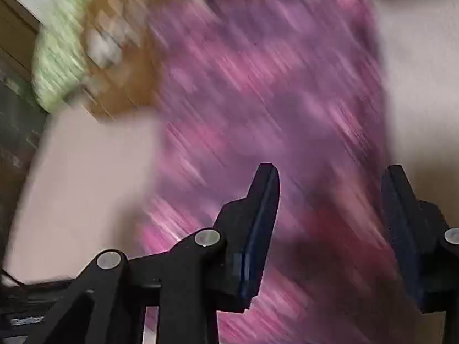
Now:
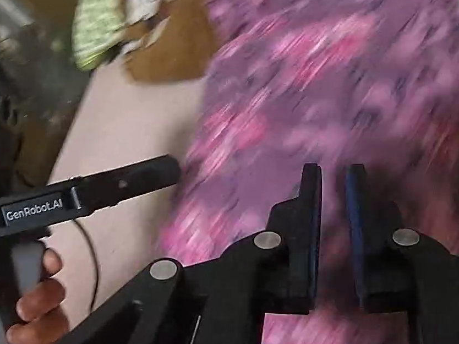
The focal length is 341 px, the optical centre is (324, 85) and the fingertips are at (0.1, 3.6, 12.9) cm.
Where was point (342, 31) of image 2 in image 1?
[274, 50]
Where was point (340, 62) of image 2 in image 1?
[274, 77]
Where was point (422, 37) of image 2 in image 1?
[342, 52]
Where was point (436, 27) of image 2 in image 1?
[353, 43]
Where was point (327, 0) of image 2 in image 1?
[258, 23]
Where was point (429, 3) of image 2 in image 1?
[345, 22]
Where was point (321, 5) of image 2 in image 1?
[253, 27]
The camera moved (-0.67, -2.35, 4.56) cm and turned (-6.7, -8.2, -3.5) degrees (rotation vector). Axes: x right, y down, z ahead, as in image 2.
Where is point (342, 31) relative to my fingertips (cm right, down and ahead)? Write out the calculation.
Match in image 1: (274, 50)
Lens distortion: small
Without the rotation = (274, 50) rotated by (6.7, 8.2, 3.5) degrees = (326, 8)
Disparity in y = 8 − 31 = -23 px
Pixels from centre = 8 − 85 = -77 px
Depth = (focal length × move down − pixels from centre × move ahead) / disparity = (341 × (-2.35) − (-77) × 4.56) / (-23) = (-801.35 − (-351.12)) / (-23) = -450.23 / (-23) = 19.6 cm
Right of the camera = (x − centre x) × depth / focal length = (342 − 324) × 19.6 / 341 = 1.0 cm
Down from the camera = (y − centre y) × depth / focal length = (31 − 85) × 19.6 / 341 = -3.1 cm
From the fingertips = (right, down, depth) − fingertips = (1.0, -3.1, 19.6) − (0.1, 3.6, 12.9) = (0.9, -6.7, 6.7) cm
Would the fingertips close on that exact spot? no
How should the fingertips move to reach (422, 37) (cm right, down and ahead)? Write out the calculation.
Match in image 1: (342, 52)
Lens distortion: too large to triangulate
Estimated depth ≈ 17.0 cm
Right of the camera ≈ 5.1 cm
Down from the camera ≈ -2.5 cm
From the fingertips = (right, down, depth) − fingertips = (5.1, -2.5, 17.0) − (0.1, 3.6, 12.9) = (5.0, -6.1, 4.1) cm
Would the fingertips close on that exact spot? no
